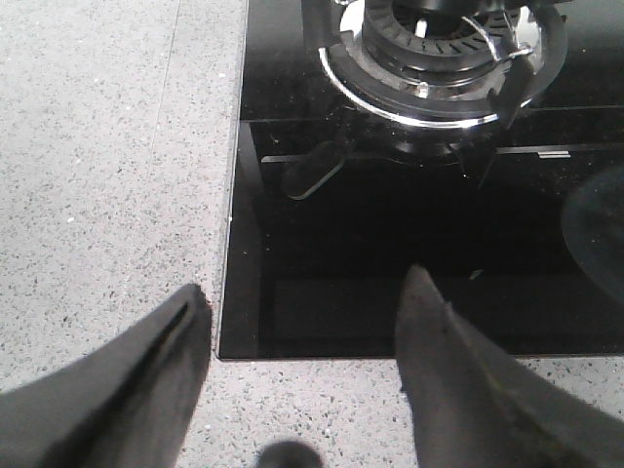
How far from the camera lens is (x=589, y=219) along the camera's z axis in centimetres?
29.1

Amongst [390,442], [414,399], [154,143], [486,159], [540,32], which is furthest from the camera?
[540,32]

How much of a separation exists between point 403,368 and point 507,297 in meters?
0.174

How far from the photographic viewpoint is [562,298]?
0.268 meters

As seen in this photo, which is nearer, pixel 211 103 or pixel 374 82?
pixel 374 82

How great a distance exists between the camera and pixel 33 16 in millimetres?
417

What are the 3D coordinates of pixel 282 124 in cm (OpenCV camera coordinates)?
(-2.2, -6.3, 34.0)

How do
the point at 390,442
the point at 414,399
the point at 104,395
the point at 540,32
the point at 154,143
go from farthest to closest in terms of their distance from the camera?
the point at 540,32
the point at 154,143
the point at 390,442
the point at 414,399
the point at 104,395

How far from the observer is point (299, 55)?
0.374 metres

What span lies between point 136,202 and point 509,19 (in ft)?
0.864

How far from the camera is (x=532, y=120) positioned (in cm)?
33.1

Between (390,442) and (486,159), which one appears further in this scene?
(486,159)

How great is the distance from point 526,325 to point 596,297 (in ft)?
0.143

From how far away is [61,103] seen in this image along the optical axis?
0.364 metres

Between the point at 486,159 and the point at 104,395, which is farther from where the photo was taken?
the point at 486,159

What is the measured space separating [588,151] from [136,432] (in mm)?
326

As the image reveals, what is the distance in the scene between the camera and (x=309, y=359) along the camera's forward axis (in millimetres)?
259

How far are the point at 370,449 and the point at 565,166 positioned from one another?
21.3 cm

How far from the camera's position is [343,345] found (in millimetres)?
260

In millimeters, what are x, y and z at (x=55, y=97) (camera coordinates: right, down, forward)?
(-196, -88, 367)

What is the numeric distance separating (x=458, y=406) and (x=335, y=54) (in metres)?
0.302

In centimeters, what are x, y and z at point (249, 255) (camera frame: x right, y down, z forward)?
(-3.9, 2.6, 29.0)

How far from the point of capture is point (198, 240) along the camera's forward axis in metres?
0.300
